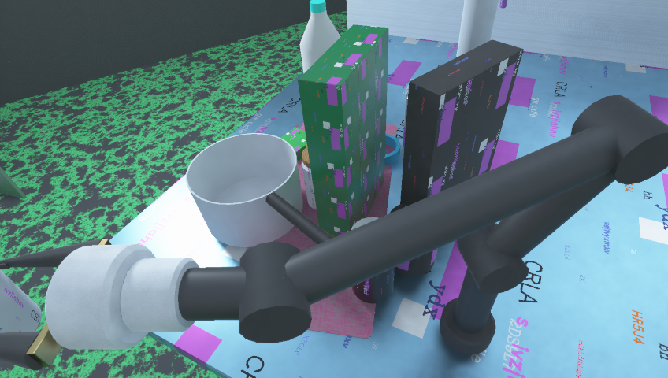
<question>Looking at this photo, what's the depth of the box at <456, 119>? Reply in plain English.</question>
<answer>Roughly 55.0 centimetres from the viewpoint.</answer>
<question>which is nearer, the surface at <117, 343> or the pot at <248, 179>
Reply in plain English.</question>
<answer>the surface at <117, 343></answer>
<question>How far from the camera would you say the surface at <233, 190> is? Reply in plain English.</question>
<answer>The camera is 79.9 centimetres from the surface at <233, 190>.</answer>
<question>depth from camera for the surface at <261, 193>
Reply in plain English.</question>
<answer>78.6 centimetres, roughly.</answer>
<question>please estimate depth for the surface at <68, 351>
Reply in plain English.</question>
<answer>Maybe 120.2 centimetres.</answer>
